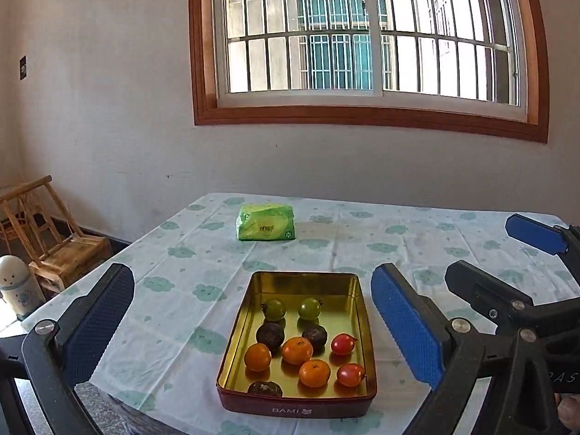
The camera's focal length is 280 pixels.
- Taking the shallow rectangular tin at (x=363, y=313) as the reference point, is the green tissue pack at (x=265, y=222) to the right or to the left in the picture?
- Left.
- Would a robot that picked up the green tissue pack at (x=265, y=222) and carried it to the shallow rectangular tin at (x=363, y=313) need to move it farther from the camera or closer to the camera?
- Closer.
- is the green tissue pack at (x=265, y=222) more than 14 centimetres across
- No.
- To land on the green tissue pack at (x=265, y=222), should the shallow rectangular tin at (x=363, y=313) move up or down on screen?
- Up.
